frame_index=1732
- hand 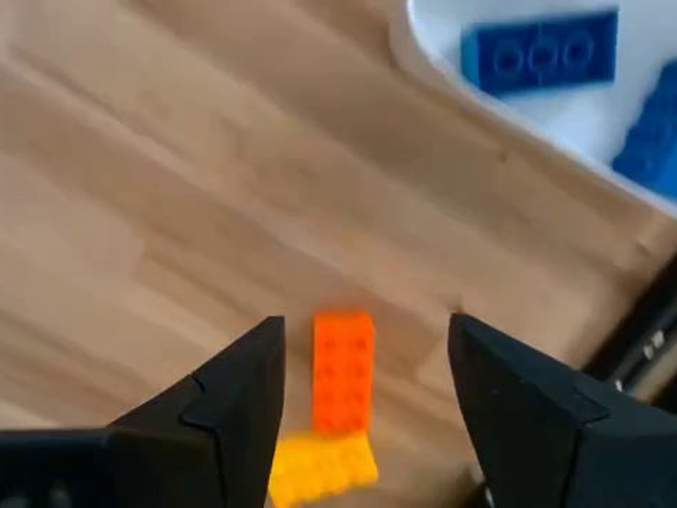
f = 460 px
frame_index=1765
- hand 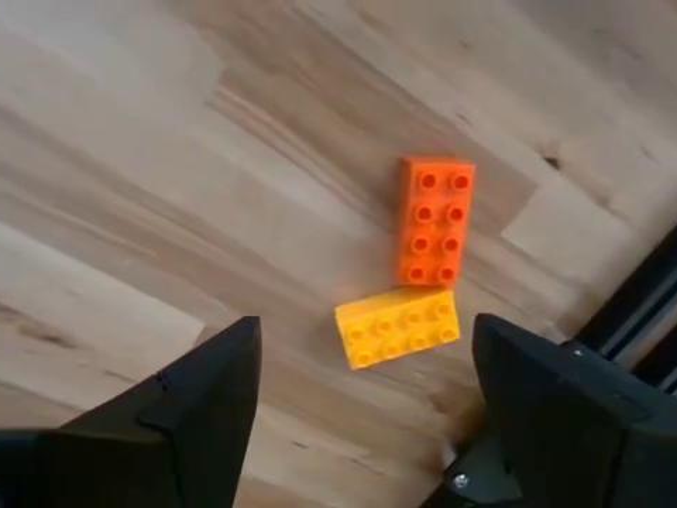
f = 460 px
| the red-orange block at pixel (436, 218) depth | 23cm |
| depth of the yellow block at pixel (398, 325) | 25cm |
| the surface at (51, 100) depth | 21cm |
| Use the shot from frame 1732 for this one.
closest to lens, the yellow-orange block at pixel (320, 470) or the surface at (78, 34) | The surface at (78, 34) |
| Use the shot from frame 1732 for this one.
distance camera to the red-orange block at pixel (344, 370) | 25cm |
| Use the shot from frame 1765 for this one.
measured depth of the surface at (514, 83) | 23cm |
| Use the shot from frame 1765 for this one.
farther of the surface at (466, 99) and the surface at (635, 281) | The surface at (635, 281) |
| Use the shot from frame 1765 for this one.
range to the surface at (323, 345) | 27cm |
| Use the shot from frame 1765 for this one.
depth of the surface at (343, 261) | 25cm |
